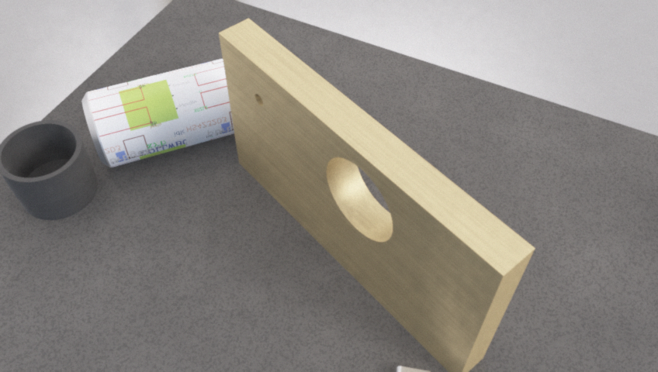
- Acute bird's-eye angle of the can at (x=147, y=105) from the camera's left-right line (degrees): 22°
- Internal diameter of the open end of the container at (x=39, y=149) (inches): 1.8 inches
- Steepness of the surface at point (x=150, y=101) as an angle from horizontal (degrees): 24°
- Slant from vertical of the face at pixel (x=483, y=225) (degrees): 90°
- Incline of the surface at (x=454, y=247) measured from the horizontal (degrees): 90°
